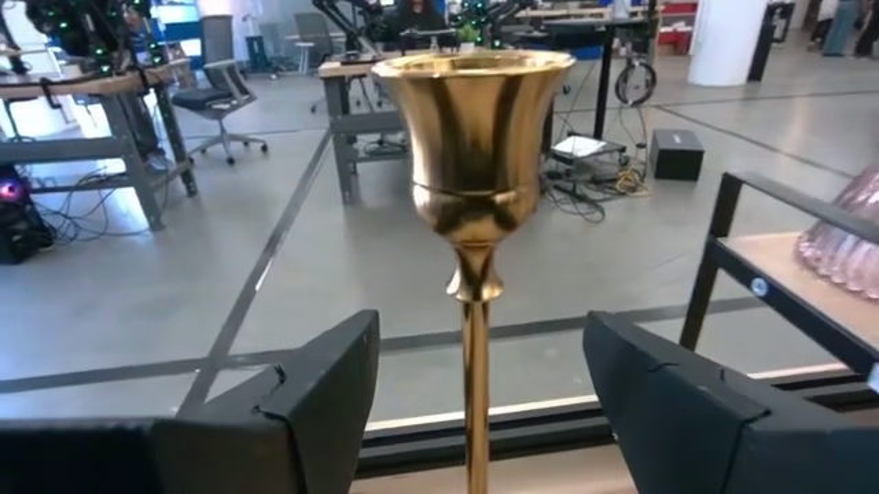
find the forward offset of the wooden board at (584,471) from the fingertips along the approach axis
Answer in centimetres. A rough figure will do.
11 centimetres

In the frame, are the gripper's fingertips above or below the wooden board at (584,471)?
above

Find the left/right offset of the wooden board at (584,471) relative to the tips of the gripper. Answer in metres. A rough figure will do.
0.07 metres to the right

